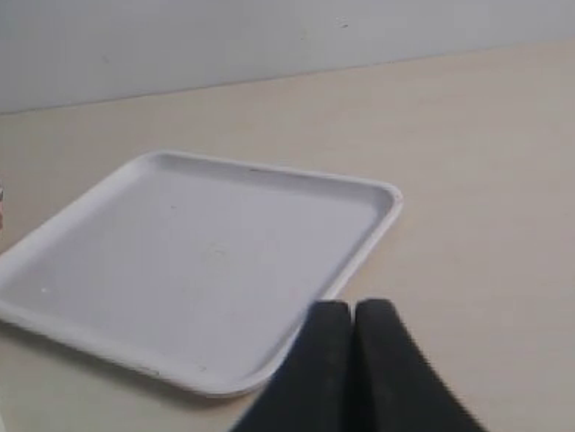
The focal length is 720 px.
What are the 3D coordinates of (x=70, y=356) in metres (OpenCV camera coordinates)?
(-0.127, 0.082, 0.453)

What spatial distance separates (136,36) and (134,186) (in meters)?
0.20

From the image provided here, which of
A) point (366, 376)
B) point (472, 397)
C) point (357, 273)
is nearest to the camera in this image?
point (366, 376)

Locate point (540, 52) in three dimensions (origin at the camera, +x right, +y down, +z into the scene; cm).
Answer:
(23.1, -14.9, 64.1)

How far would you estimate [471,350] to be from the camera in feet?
1.24

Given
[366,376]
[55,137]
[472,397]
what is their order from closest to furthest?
1. [366,376]
2. [472,397]
3. [55,137]

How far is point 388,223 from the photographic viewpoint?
1.562 feet

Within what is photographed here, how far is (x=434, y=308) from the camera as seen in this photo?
408 millimetres

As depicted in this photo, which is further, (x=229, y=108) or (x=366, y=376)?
(x=229, y=108)

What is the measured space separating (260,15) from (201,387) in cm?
40.6

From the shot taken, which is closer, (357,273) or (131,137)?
(357,273)

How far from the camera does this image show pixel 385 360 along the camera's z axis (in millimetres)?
96

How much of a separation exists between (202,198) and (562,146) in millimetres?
271

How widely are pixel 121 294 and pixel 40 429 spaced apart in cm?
10.4

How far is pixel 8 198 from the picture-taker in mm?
649

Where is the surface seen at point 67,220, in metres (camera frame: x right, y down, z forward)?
(-0.169, 0.002, 0.582)

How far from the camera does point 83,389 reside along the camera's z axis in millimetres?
426

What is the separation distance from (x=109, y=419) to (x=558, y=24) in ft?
1.64

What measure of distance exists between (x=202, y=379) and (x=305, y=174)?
195 mm

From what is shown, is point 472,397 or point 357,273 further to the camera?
point 357,273

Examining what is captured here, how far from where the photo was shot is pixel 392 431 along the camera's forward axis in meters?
0.08

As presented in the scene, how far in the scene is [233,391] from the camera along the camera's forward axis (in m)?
0.40

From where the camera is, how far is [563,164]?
1.608 feet
